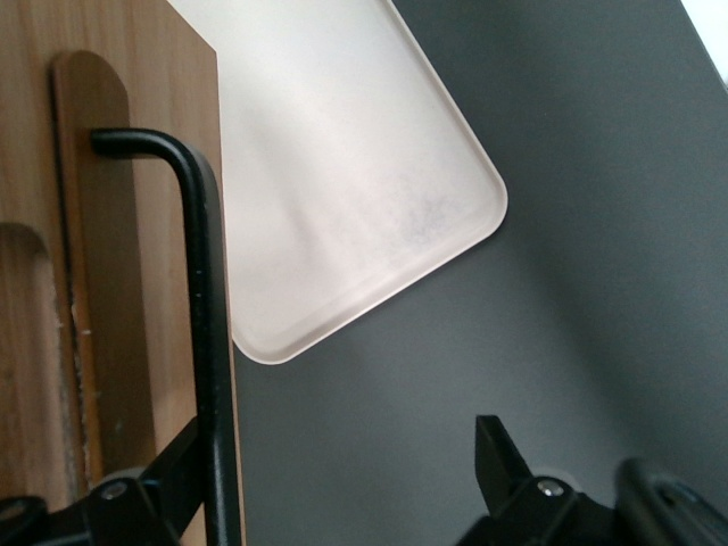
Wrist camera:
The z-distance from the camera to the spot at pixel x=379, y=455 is 40 cm.
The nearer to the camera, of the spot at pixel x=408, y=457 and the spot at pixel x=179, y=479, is the spot at pixel x=179, y=479.
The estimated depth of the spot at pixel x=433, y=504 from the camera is 41 cm.
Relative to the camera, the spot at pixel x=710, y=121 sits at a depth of 35 cm.
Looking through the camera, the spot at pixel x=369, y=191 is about 37 cm away.
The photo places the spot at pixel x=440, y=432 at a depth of 40 cm.
